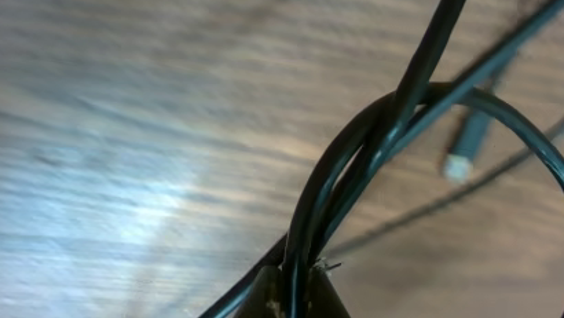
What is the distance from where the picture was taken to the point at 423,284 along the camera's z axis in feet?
0.932

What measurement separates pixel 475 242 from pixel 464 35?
13.7 cm

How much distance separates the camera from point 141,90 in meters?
0.180

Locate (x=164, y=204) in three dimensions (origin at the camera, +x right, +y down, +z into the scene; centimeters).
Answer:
(-5.4, 2.1, 21.1)

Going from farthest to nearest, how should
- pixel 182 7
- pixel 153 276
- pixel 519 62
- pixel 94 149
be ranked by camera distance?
1. pixel 153 276
2. pixel 519 62
3. pixel 94 149
4. pixel 182 7

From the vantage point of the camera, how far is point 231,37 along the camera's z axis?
177 mm

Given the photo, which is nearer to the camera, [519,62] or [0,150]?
[0,150]

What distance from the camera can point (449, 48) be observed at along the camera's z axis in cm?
20.0

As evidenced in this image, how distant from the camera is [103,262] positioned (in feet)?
0.727

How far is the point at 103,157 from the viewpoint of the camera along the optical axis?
19.2 cm

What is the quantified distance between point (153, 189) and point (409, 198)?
0.437 ft

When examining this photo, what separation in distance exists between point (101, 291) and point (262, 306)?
0.601 ft

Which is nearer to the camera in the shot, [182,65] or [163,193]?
[182,65]

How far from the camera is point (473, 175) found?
24.4cm

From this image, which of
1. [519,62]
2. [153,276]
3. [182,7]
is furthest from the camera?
[153,276]

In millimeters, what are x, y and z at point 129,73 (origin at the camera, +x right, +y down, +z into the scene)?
(-60, -34, 176)

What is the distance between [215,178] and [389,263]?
0.123m

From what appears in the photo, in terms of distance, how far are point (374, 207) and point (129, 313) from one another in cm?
14.1

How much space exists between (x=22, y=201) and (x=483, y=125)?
22.1cm

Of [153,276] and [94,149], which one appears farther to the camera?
[153,276]

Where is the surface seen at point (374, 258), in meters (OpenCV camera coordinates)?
(0.054, 0.057, 0.262)

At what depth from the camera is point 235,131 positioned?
19.9 centimetres

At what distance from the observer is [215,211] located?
8.64 inches
